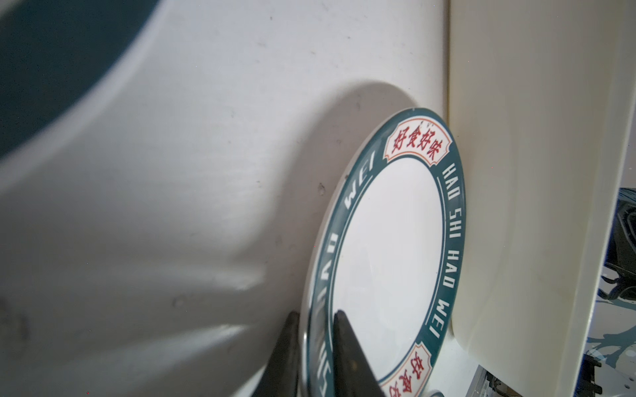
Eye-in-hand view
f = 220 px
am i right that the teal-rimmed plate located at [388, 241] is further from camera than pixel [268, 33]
yes
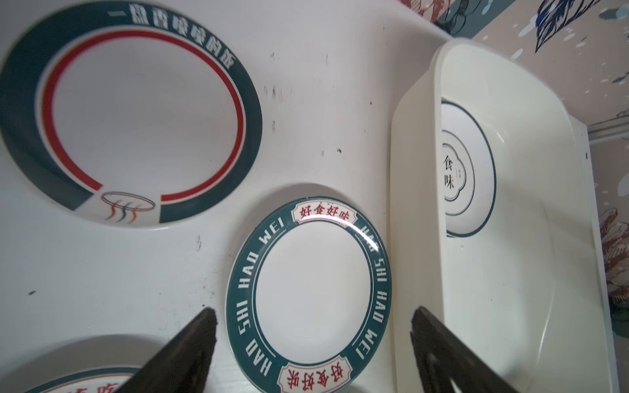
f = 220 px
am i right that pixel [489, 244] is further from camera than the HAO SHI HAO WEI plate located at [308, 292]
yes
